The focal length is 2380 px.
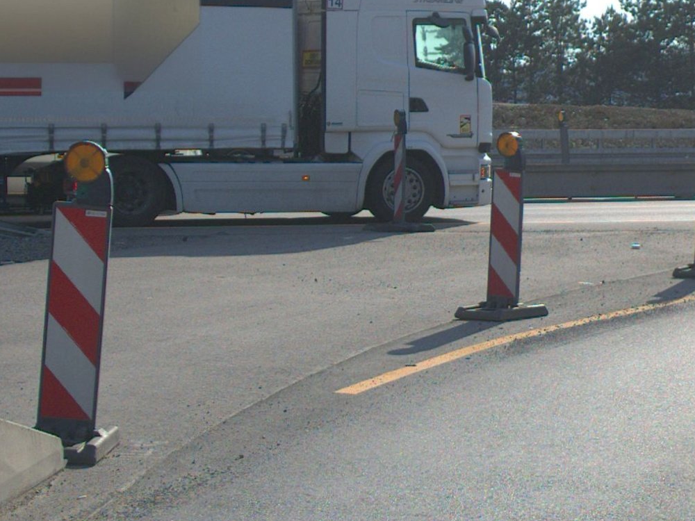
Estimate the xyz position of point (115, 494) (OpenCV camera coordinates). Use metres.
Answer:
(-1.01, 1.02, 10.52)

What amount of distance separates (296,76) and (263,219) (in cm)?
208

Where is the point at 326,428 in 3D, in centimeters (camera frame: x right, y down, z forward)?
(-11, 90, 1281)

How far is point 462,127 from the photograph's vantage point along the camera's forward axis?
3150 centimetres

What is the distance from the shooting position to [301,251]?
84.0ft

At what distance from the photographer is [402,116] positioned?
1228 inches

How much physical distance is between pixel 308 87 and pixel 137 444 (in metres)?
19.2

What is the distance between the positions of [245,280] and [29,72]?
8208 millimetres

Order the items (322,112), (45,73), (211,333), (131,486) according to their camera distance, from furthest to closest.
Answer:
(322,112)
(45,73)
(211,333)
(131,486)

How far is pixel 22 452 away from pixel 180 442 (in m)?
2.16

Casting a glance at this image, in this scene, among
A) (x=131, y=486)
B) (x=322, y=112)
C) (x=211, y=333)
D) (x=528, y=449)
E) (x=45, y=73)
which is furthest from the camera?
(x=322, y=112)

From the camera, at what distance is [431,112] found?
103ft

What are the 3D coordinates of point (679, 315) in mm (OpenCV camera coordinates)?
(2749, 455, 19679)

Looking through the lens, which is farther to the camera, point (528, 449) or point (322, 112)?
point (322, 112)

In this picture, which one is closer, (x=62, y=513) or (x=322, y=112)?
(x=62, y=513)

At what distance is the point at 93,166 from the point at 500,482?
19257 millimetres

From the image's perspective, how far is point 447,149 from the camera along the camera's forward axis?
103ft

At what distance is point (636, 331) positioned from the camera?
1834 centimetres

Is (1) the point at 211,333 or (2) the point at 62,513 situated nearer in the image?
(2) the point at 62,513

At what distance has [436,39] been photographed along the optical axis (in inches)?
1239

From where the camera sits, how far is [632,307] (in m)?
20.2

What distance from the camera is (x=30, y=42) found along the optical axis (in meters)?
29.3

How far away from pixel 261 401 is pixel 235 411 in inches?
18.3
